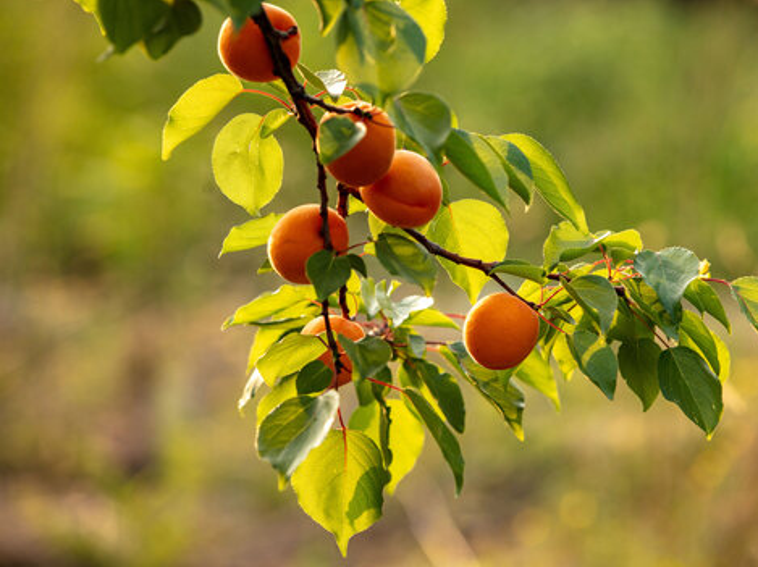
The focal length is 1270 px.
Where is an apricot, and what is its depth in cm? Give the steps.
Pixel: (366, 149)
Opposite edges: (354, 184), (377, 107)
Apparent size = √((377 − 354)² + (184 − 107)²) = 80 px
True size ≈ 4.2 cm
Depth = focal length × true size / apparent size = 1270 × 4.2 / 80 = 66.7 cm
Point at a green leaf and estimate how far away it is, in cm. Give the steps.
Pixel: (341, 485)
Opposite edges: (343, 556), (348, 430)
Apparent size = √((348 − 343)² + (556 − 430)²) = 126 px
True size ≈ 7.5 cm
Depth = focal length × true size / apparent size = 1270 × 7.5 / 126 = 75.6 cm
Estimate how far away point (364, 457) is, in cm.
76.3
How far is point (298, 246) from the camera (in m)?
0.727
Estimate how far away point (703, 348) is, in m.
0.760
